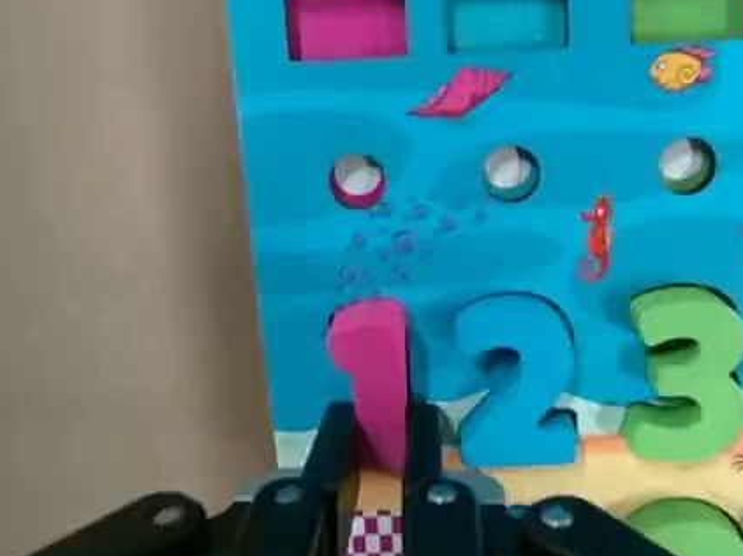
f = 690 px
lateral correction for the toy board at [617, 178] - Right
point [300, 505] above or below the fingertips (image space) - Below
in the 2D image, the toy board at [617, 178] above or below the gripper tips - Above
